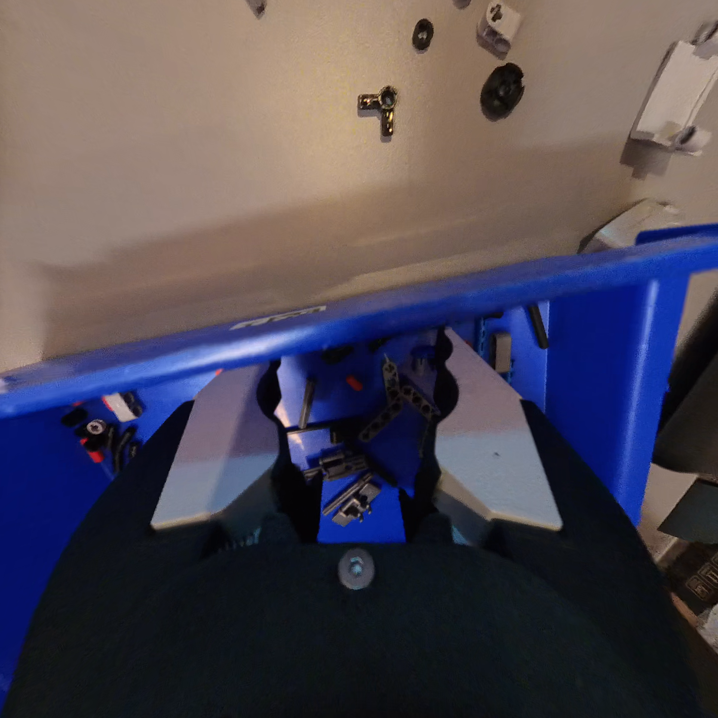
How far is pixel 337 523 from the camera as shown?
0.654 feet

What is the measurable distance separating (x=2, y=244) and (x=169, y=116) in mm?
94

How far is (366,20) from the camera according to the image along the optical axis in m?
0.115

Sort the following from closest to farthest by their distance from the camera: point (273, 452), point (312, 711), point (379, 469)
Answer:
point (312, 711), point (273, 452), point (379, 469)

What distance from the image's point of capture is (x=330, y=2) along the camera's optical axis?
0.113 meters

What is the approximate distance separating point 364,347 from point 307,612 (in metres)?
0.125

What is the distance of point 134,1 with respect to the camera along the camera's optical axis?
0.357 feet

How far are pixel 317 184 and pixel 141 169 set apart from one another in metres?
0.074

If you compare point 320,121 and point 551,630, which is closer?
point 551,630

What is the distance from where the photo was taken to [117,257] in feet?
0.455

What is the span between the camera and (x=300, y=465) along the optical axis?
0.185 meters

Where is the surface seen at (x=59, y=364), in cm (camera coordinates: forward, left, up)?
(12.8, 12.7, -0.2)

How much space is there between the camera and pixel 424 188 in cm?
13.8

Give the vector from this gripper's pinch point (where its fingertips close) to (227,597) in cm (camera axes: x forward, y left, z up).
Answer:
(-10.6, 2.0, -5.2)

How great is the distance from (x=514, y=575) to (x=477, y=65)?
173 mm

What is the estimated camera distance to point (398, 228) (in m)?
0.143

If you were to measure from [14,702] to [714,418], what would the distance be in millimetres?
276

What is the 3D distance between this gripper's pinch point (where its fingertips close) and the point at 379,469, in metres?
0.091

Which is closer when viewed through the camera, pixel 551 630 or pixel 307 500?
pixel 551 630

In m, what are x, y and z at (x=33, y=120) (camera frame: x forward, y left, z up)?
(0.119, 0.129, 0.094)

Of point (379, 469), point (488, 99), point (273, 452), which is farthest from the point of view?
point (379, 469)

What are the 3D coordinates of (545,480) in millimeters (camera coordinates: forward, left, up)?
(67, -41, -27)

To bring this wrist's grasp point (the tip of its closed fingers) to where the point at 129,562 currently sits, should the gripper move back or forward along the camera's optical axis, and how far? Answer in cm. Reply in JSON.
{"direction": "back", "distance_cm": 9.8}

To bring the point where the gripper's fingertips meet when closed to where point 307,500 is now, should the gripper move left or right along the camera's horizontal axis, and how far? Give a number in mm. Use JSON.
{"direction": "left", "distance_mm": 32}

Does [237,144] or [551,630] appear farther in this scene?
[237,144]

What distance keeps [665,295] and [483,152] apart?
0.092 m

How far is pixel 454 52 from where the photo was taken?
0.121 meters
